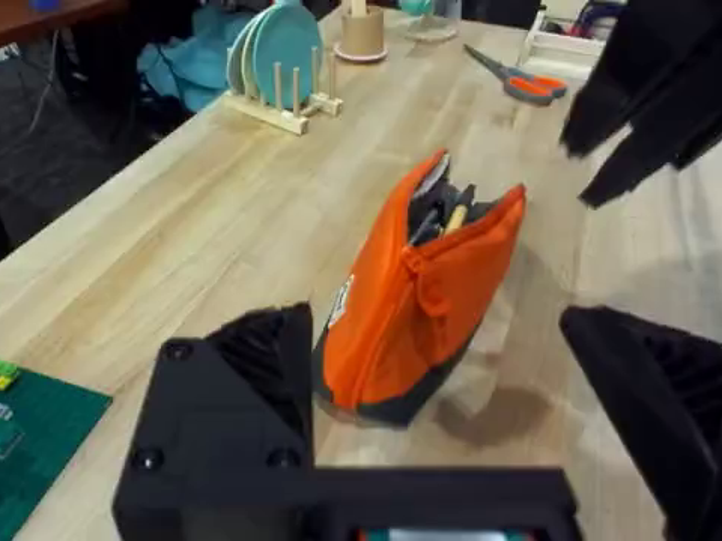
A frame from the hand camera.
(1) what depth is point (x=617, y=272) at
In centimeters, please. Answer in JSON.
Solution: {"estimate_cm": 49.1}
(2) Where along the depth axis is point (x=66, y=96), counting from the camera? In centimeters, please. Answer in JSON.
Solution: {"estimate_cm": 255.6}
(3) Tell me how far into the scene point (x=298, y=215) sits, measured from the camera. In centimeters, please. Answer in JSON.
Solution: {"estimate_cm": 51.9}
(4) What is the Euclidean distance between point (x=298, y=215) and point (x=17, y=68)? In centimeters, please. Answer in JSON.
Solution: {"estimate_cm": 306.8}
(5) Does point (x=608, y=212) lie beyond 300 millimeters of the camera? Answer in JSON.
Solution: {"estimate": true}
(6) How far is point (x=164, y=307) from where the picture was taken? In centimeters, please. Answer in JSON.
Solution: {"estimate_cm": 41.6}
